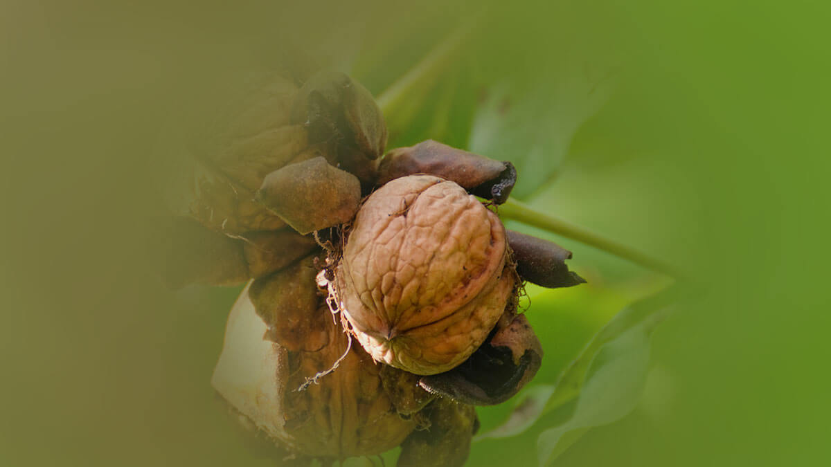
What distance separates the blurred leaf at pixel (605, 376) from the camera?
17.2cm.
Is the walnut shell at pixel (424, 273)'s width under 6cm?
Yes.
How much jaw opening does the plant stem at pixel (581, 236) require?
0.3cm.
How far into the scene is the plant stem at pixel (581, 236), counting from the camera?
18.6cm.
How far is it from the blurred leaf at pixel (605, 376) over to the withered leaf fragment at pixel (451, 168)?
5.3cm.
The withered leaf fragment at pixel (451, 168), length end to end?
2.6cm.
